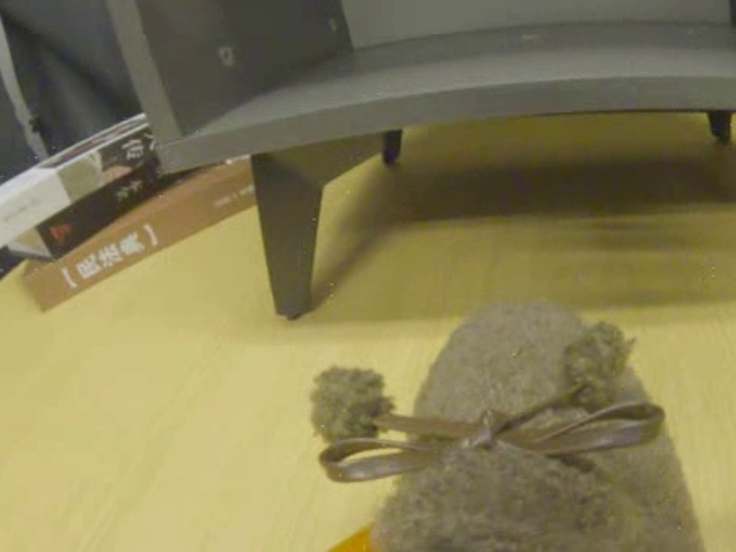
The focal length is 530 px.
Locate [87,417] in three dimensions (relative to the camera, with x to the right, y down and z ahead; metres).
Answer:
(-0.160, 0.086, 0.261)

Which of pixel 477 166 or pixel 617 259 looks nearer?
pixel 617 259

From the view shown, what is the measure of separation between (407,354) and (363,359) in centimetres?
2.1

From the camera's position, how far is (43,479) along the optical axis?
0.724ft

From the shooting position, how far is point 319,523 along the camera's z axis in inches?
6.71

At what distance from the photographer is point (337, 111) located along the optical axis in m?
0.193

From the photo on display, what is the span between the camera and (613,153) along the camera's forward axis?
0.426 m

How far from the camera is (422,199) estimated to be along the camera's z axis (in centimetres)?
40.9

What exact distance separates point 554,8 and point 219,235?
354mm

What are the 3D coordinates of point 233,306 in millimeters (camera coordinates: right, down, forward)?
(-85, 21, 328)

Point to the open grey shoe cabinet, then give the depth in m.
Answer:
(533, 70), 0.189 m

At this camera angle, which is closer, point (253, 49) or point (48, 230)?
point (253, 49)

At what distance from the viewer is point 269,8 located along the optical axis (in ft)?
0.932

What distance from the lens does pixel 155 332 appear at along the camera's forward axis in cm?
32.4

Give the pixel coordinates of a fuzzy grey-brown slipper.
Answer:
(518, 463)

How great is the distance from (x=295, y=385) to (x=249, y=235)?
0.685 ft

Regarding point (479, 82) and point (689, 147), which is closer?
point (479, 82)

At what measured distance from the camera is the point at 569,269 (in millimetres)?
280

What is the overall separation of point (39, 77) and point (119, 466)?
2.853ft
